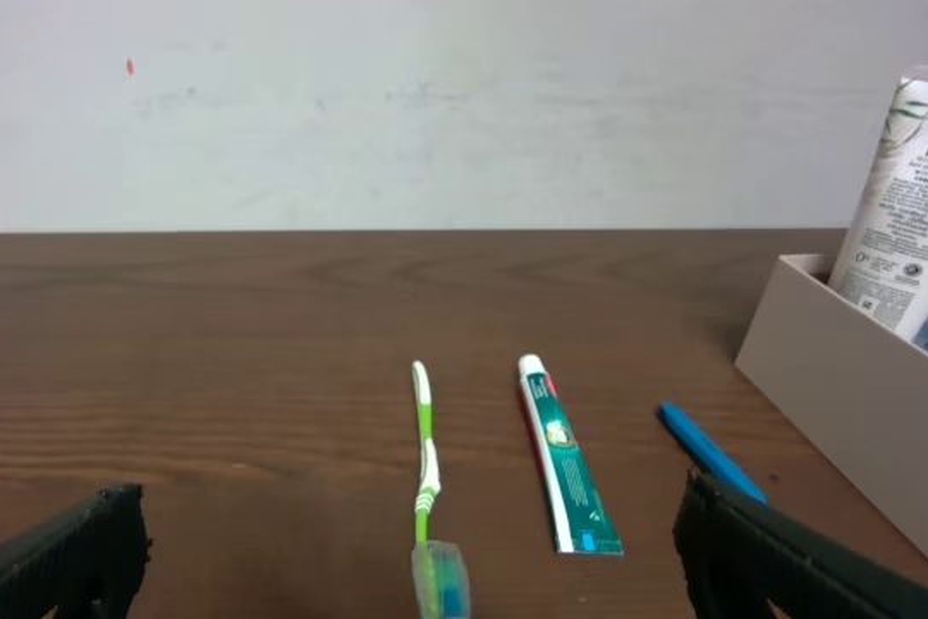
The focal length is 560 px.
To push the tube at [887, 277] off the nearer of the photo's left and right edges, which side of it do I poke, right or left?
left

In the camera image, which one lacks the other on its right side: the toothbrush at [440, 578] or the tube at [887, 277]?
the tube

